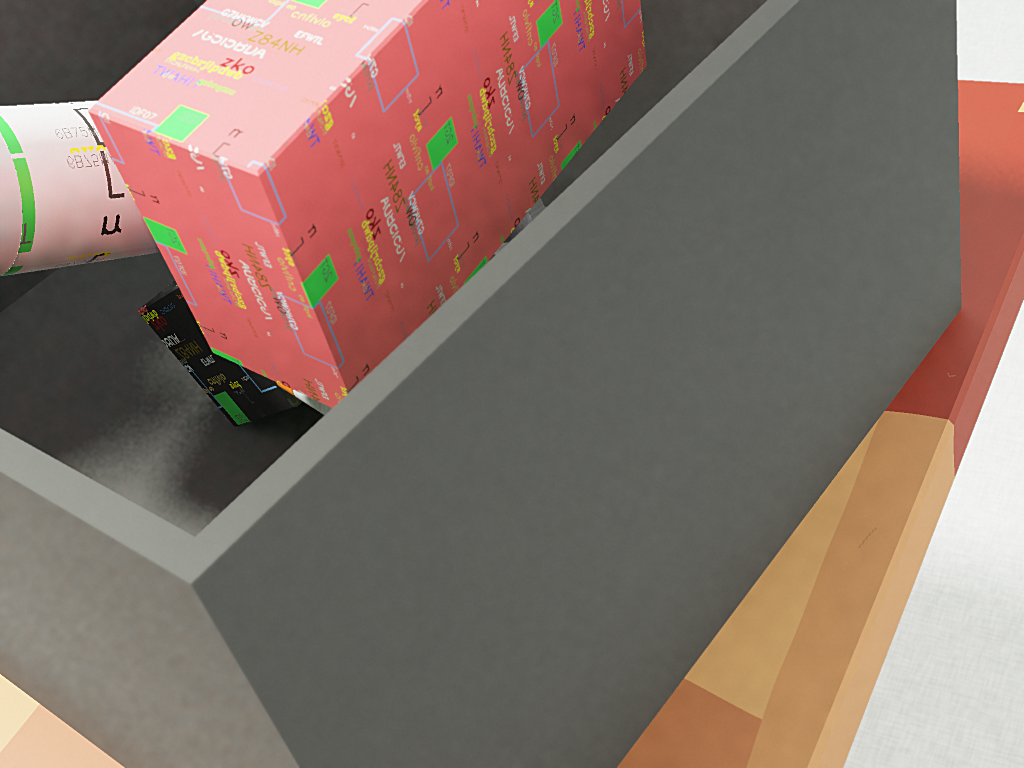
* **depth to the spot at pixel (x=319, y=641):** 10.7 inches
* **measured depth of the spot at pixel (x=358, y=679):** 11.3 inches
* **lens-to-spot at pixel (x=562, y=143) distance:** 17.1 inches
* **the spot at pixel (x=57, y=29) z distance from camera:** 24.5 inches
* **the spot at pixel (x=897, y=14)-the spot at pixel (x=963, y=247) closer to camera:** The spot at pixel (x=897, y=14)
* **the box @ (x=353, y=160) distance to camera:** 13.6 inches
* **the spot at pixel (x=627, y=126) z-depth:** 21.1 inches
